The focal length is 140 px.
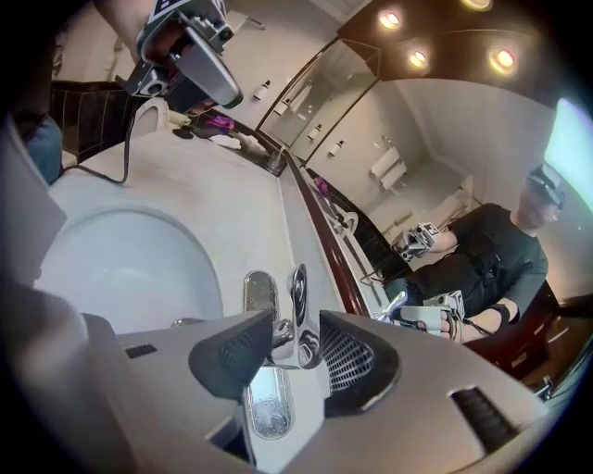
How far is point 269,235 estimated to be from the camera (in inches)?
14.67

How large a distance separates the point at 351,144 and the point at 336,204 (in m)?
0.663

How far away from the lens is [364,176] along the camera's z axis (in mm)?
1394

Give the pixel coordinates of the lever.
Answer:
[299, 315]

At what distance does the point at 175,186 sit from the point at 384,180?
5.848ft

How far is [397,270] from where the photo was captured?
187.4 cm

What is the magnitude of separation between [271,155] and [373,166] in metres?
1.084

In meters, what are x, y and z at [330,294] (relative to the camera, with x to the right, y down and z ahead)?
(0.055, 0.094, 0.227)

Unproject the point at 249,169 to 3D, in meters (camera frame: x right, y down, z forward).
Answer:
(-0.226, -0.329, 0.601)

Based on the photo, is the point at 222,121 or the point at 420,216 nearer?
the point at 222,121

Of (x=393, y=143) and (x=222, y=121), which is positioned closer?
(x=222, y=121)

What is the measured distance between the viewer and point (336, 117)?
987mm

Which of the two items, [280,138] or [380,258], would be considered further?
[380,258]

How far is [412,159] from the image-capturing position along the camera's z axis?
4.103 ft

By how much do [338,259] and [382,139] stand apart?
1582 millimetres

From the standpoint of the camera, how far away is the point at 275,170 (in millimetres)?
770

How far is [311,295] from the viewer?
0.852 feet

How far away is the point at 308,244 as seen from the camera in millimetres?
326
